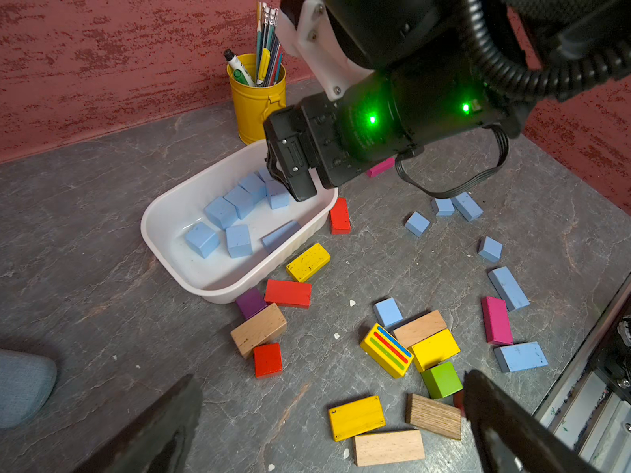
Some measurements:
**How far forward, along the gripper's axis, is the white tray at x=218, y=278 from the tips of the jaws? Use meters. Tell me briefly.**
Still 0.238 m.

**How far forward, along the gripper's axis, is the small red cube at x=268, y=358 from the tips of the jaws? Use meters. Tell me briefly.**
Still 0.145 m.

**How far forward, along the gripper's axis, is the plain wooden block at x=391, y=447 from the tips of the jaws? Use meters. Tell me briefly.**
Still 0.095 m.

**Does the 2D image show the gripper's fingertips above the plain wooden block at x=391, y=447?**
Yes.

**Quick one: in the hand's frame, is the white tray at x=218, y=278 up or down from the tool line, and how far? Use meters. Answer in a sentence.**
The up/down offset of the white tray at x=218, y=278 from the tool axis, in gripper coordinates, is 0.128 m down.

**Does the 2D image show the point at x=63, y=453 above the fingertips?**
No.

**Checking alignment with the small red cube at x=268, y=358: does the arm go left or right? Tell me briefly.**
Left, as far as I can tell.

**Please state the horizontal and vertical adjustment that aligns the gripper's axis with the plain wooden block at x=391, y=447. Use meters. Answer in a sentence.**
Move the gripper 0.064 m right and 0.232 m down.

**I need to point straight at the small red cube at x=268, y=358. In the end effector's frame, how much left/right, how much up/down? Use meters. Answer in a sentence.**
The sideways and vertical offset from the gripper's axis to the small red cube at x=268, y=358 is 0.072 m left and 0.164 m down.

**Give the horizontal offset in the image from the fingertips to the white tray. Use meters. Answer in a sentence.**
It's 0.156 m left.

